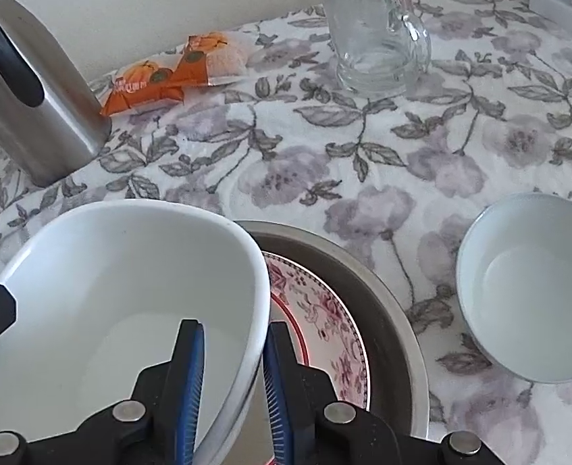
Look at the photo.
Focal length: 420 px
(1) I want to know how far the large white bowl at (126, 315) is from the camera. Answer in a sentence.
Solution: From where the picture was taken, the large white bowl at (126, 315) is about 16.3 cm away.
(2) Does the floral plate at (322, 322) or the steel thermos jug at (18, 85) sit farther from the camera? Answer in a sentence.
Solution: Depth comparison of the floral plate at (322, 322) and the steel thermos jug at (18, 85): the farther is the steel thermos jug.
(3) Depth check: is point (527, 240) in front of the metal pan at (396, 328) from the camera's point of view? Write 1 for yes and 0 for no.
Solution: 0
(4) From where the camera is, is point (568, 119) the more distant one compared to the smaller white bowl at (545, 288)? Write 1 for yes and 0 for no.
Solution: 1
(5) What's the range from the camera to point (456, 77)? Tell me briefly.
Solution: Point (456, 77) lies at roughly 36.3 cm from the camera.
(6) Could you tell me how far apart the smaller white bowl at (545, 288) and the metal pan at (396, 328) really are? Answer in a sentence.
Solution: The actual distance between the smaller white bowl at (545, 288) and the metal pan at (396, 328) is close to 11.1 cm.
